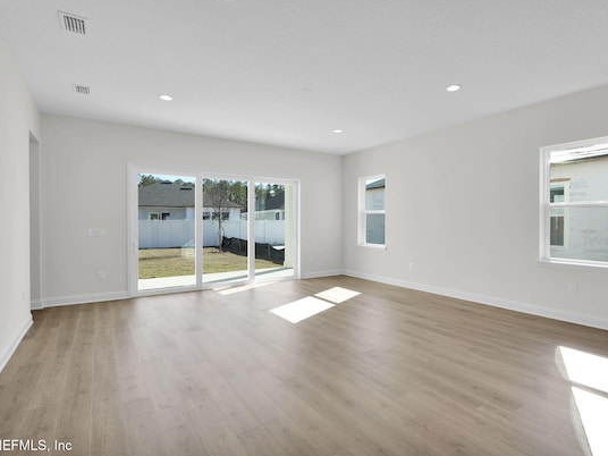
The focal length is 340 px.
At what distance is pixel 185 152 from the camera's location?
586cm

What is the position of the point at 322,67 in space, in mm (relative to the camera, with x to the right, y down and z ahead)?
(185, -1592, 3335)

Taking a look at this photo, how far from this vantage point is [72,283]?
501cm

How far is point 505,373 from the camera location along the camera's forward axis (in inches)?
106

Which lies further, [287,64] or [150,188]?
[150,188]

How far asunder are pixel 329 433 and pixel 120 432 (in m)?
1.20

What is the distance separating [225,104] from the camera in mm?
4395

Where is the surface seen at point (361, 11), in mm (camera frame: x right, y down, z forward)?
(418, -1580, 2450)

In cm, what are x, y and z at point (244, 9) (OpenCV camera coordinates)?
(-43, -159, 245)

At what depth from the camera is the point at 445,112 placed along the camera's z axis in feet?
15.4

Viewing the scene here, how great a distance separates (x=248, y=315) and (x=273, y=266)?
267cm

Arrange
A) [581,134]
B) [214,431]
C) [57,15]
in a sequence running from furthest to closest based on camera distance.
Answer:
[581,134] > [57,15] > [214,431]

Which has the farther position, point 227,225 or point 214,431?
point 227,225

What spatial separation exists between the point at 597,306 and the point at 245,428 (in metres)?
4.14

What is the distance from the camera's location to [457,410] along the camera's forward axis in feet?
7.13

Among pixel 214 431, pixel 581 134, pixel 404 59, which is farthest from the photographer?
pixel 581 134

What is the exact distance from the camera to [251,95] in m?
4.09

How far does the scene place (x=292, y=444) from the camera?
6.11ft

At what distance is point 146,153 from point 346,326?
4161 millimetres

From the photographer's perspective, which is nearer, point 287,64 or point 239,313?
point 287,64

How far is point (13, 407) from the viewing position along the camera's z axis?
89.0 inches

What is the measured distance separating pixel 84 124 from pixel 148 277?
252 centimetres

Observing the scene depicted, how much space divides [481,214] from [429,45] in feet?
9.73
